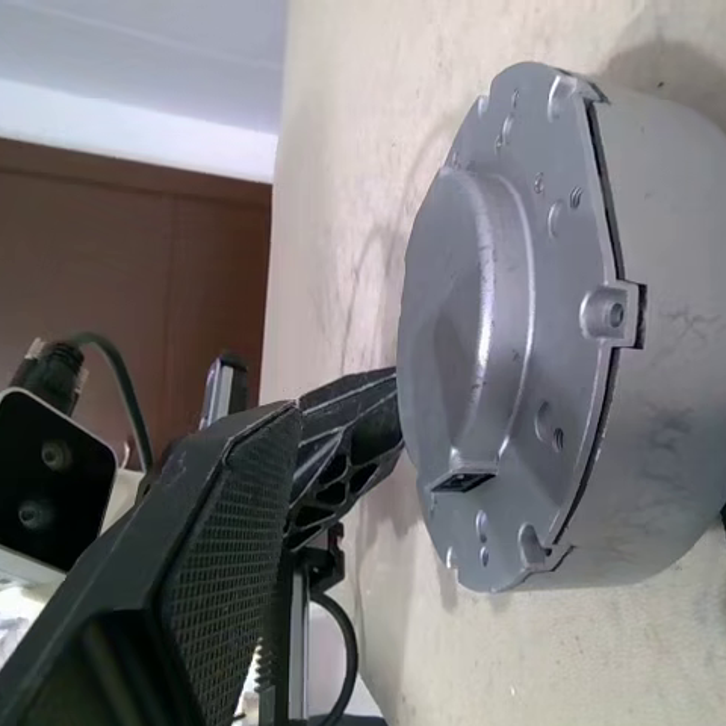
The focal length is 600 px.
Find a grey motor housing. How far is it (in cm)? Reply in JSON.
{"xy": [589, 321], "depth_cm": 7.6}
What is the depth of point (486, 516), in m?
0.089
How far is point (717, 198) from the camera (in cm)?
8.3
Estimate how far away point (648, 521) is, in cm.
8.5
